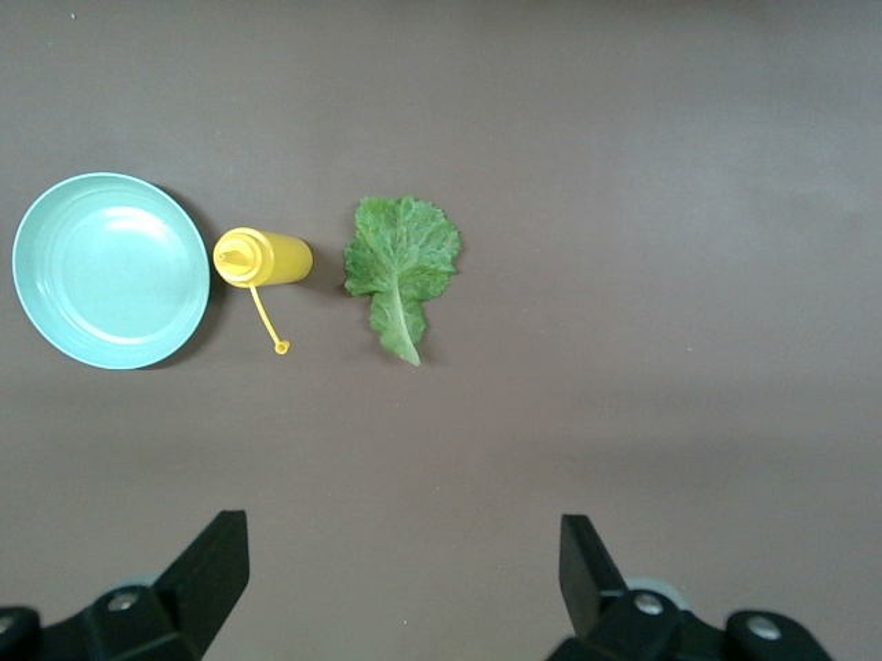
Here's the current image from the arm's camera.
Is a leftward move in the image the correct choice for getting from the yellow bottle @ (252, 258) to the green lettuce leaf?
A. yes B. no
B.
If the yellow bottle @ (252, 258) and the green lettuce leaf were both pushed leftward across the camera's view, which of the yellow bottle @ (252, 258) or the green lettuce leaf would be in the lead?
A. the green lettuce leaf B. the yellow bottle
B.
